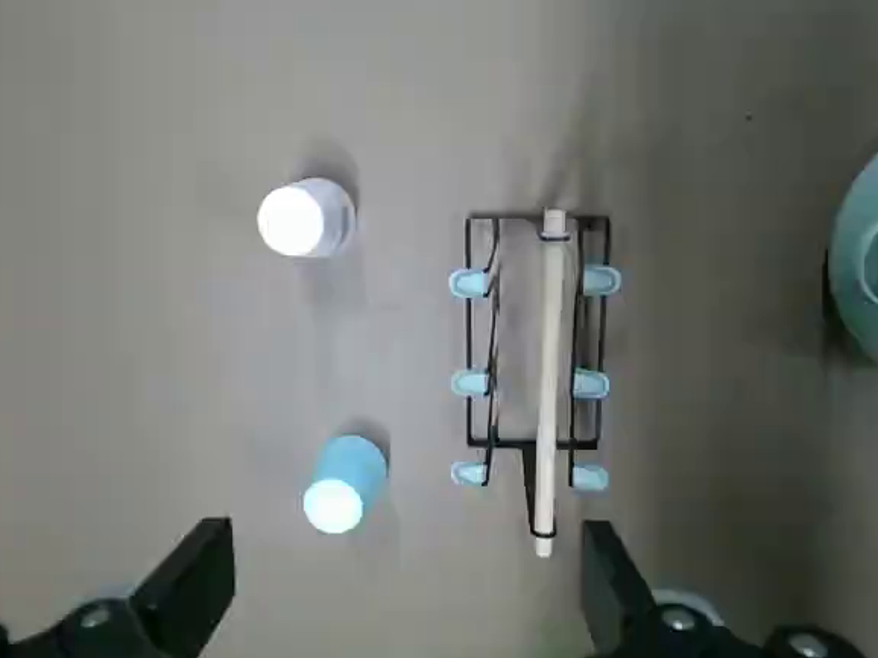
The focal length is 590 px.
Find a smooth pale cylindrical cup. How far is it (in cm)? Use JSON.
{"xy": [306, 218], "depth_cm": 48.5}
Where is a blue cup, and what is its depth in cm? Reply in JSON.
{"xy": [353, 471], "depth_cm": 56.1}
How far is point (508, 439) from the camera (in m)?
0.603
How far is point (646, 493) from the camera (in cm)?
60.4
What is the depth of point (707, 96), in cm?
51.5
